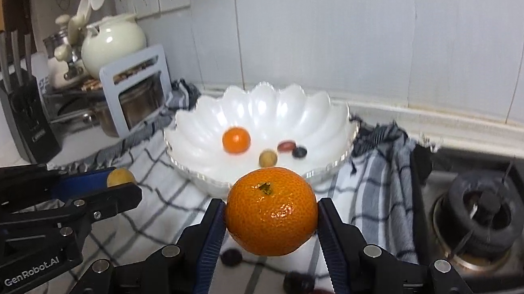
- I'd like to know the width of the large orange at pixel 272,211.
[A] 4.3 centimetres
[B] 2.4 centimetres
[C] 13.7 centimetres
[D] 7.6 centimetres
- [A]
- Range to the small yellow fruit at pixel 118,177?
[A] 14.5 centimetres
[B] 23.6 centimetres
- [A]
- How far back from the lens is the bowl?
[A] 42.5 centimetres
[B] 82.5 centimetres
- [A]
